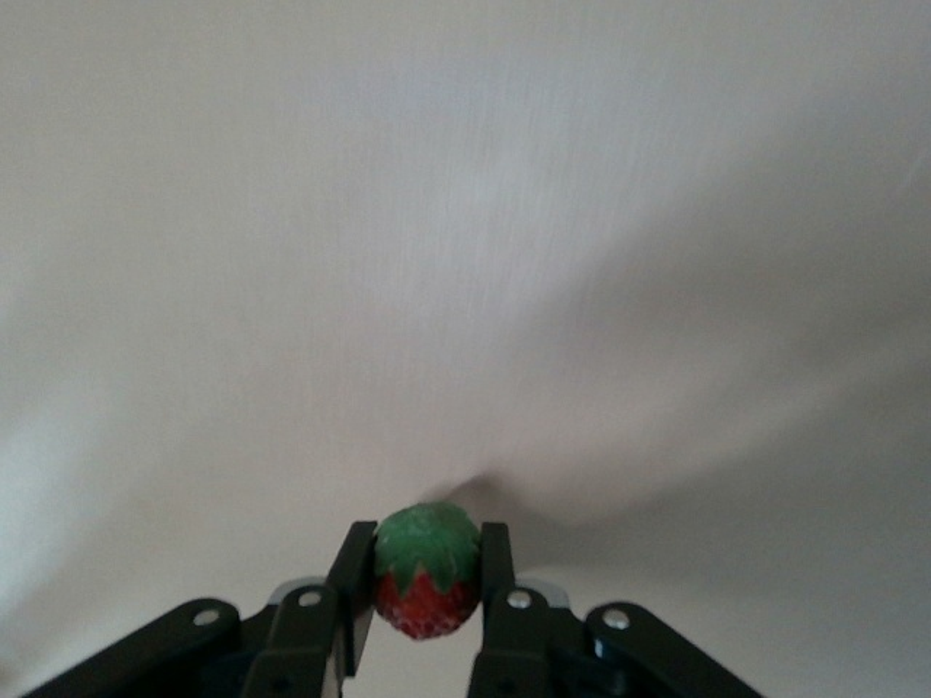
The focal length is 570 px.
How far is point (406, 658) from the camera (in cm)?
19.6
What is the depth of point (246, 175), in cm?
18.0
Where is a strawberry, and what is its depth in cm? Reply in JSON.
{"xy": [428, 541], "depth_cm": 13.7}
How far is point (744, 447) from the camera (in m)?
0.145
